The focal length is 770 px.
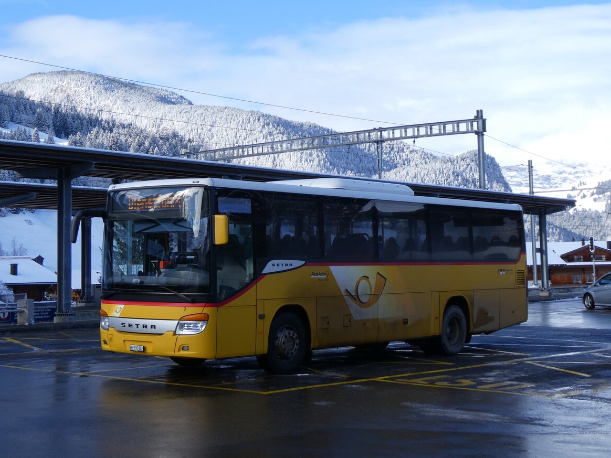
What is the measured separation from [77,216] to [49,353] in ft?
19.4

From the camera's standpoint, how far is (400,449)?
7333 millimetres

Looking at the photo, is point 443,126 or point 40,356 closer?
point 40,356

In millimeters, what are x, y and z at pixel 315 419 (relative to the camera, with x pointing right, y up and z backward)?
(111, -2184, -8758)

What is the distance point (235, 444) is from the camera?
7.56 meters

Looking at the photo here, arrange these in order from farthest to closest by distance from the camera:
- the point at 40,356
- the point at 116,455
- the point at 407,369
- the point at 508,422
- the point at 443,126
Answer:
the point at 443,126
the point at 40,356
the point at 407,369
the point at 508,422
the point at 116,455

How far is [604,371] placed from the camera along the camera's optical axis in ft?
42.6

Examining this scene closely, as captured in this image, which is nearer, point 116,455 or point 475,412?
point 116,455

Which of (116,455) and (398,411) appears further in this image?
(398,411)

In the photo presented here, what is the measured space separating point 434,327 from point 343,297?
2.81m

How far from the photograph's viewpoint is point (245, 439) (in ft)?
25.4

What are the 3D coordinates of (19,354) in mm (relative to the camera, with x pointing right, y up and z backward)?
(-6196, -2731, -16605)

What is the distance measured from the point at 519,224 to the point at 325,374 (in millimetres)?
7185

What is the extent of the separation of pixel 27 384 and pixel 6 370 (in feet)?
6.97

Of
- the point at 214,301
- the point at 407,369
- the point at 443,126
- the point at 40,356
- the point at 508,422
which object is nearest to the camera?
the point at 508,422

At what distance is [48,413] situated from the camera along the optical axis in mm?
9232

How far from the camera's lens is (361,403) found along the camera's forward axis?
388 inches

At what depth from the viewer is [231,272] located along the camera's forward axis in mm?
11749

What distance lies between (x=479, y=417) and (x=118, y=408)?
4427mm

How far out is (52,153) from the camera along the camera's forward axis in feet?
80.9

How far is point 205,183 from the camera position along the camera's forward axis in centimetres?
1159

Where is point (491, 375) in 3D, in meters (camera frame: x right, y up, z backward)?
(3.04, -2.40, -12.57)

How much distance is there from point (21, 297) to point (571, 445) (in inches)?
2238
